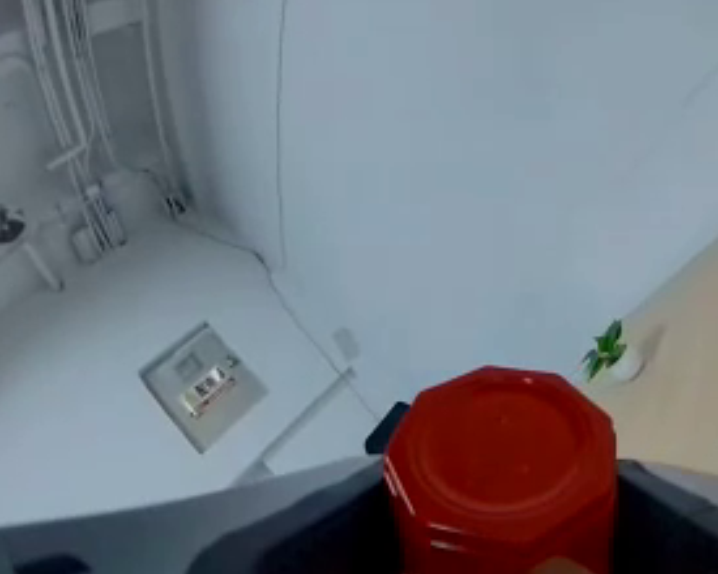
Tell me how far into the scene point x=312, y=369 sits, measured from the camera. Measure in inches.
91.9 in
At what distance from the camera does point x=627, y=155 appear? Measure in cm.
63.8 cm
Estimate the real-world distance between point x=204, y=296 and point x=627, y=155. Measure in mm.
2378 mm
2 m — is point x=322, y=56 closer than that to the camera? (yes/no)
Yes
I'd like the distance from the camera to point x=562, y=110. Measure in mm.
703 mm
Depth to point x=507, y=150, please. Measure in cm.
86.7 cm
